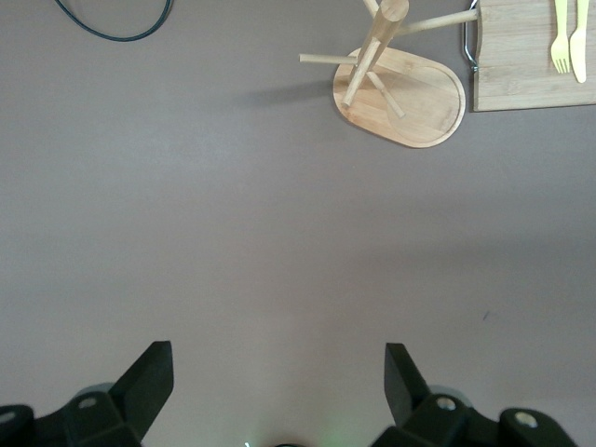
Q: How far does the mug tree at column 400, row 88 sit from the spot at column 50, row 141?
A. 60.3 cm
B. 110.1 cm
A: A
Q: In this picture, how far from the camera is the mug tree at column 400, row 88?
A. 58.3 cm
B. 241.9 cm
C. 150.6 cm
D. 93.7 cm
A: A
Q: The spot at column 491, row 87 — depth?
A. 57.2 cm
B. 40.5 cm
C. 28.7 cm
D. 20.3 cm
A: A
